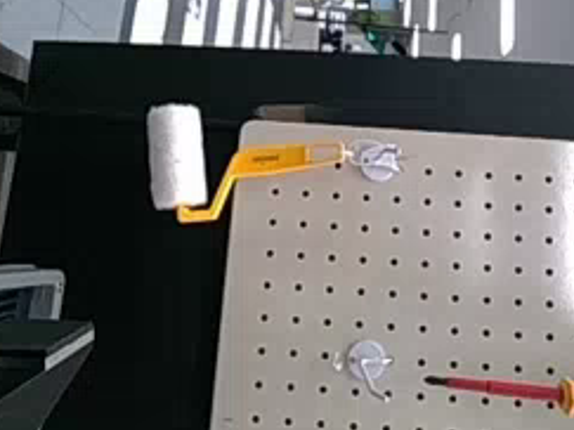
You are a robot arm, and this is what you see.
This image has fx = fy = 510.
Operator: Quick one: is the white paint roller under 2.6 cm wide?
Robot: no
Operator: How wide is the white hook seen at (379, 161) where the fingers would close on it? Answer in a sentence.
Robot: From the image, the width of the white hook seen at (379, 161) is estimated at 4.8 cm.
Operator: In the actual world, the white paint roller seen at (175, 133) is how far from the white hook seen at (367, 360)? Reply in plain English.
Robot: Straight-line distance, the white paint roller seen at (175, 133) to the white hook seen at (367, 360): 26.2 cm.
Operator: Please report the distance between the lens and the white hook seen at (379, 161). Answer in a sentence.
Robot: The distance from the camera to the white hook seen at (379, 161) is 49.2 cm.
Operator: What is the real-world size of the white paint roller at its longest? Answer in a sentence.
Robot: Measured along its longest side, the white paint roller is about 8.7 cm.
